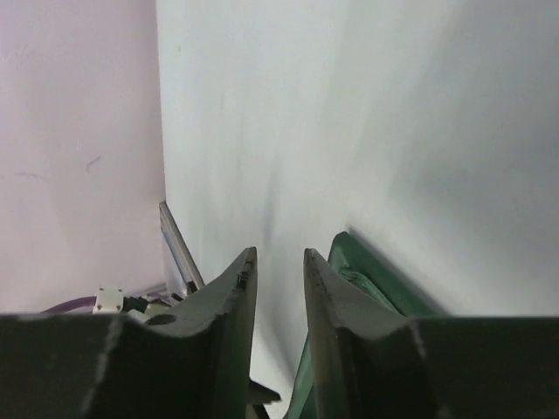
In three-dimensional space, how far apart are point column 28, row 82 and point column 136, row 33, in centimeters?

16.6 cm

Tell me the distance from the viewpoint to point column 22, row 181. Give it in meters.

0.554 m

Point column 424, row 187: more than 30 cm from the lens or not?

no

